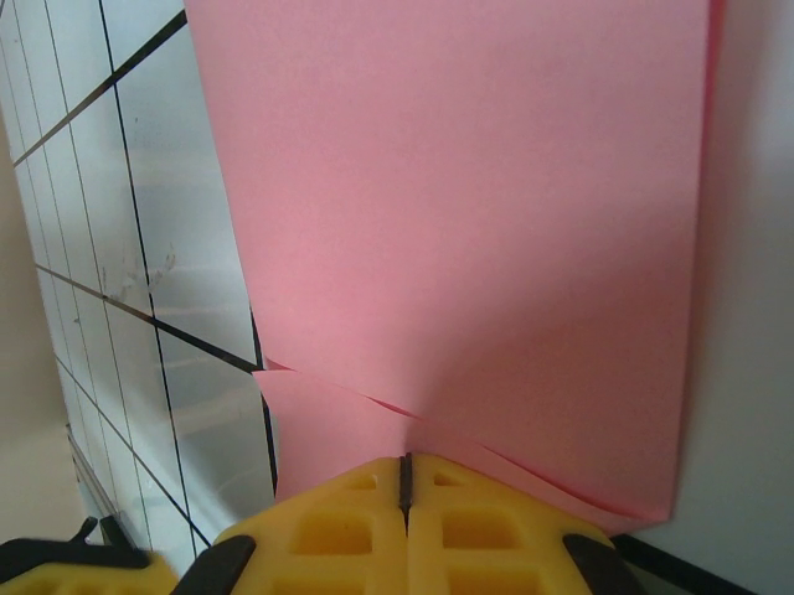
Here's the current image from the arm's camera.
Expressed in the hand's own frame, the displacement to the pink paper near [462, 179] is 1 centimetre to the right, 6 centimetres up and 1 centimetre forward.
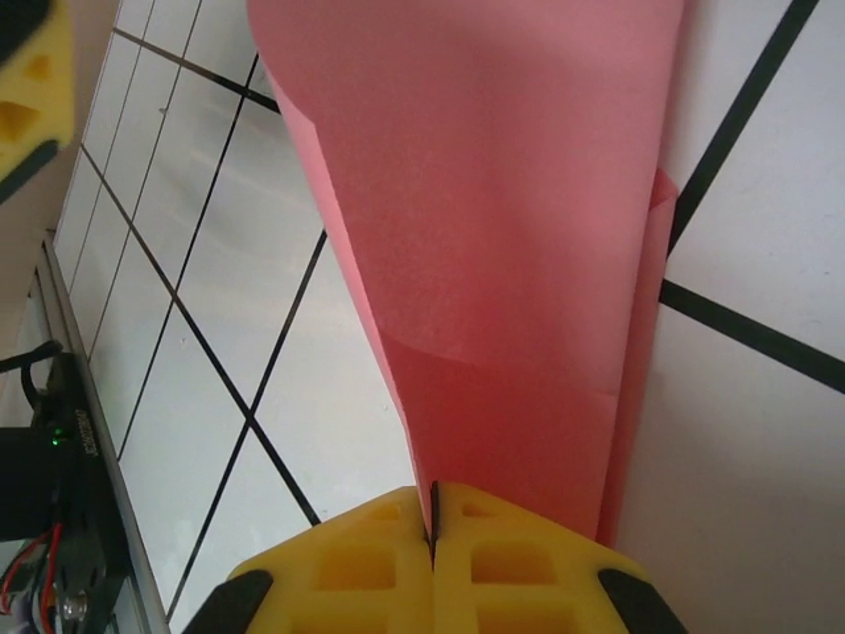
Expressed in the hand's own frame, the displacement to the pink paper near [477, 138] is 1 centimetre to the right, 6 centimetres up and 5 centimetres forward.
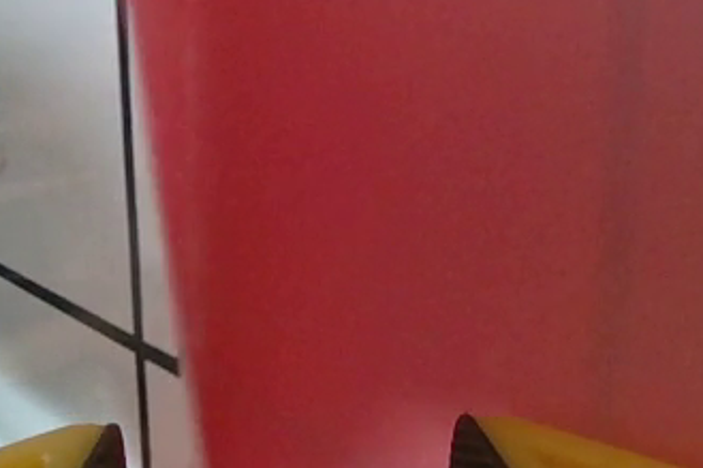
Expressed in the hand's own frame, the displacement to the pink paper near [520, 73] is 3 centimetres to the right, 4 centimetres up and 2 centimetres forward.
